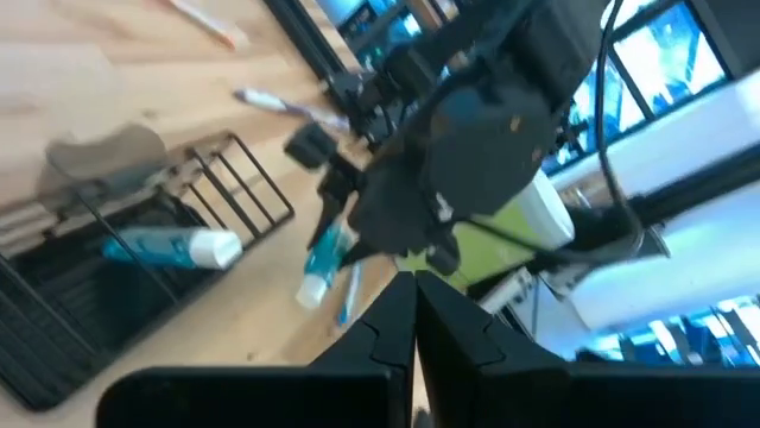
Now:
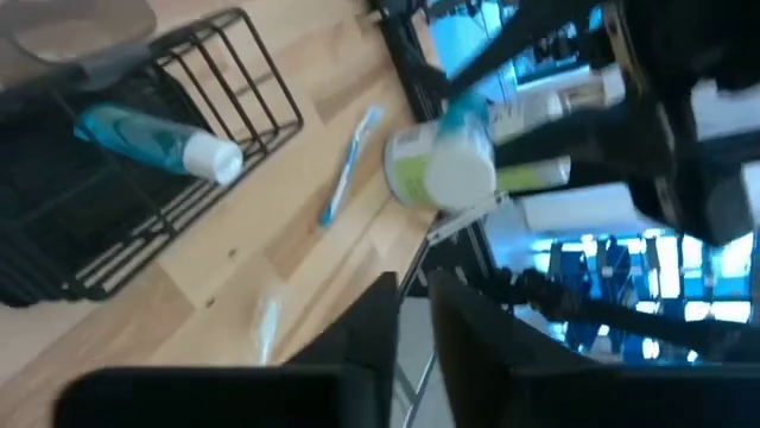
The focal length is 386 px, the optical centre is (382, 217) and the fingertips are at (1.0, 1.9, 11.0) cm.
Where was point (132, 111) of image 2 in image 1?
[151, 227]
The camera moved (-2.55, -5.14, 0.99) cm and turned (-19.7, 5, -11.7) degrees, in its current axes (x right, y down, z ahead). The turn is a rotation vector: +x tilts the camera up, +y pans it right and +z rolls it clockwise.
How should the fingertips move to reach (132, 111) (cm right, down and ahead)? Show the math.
Match in image 1: (151, 227)
Lens distortion: small
Without the rotation = (151, 227) rotated by (19.7, -5, 11.7) degrees = (100, 28)
Shift in y = 28 - 111 = -83 px
Pixels from centre = 28 - 217 = -189 px
Depth = (focal length * move down - pixels from centre * move ahead) / shift = (386 * (-5.14) - (-189) * 0.99) / (-83) = (-1984.04 - (-187.11)) / (-83) = -1796.93 / (-83) = 21.6 cm
Right of the camera: about -14.2 cm
Down from the camera: about -6.0 cm
Offset = (right, down, depth) - fingertips = (-14.2, -6.0, 21.6) - (1.0, 1.9, 11.0) = (-15.2, -7.9, 10.6) cm
Between the fingers? no
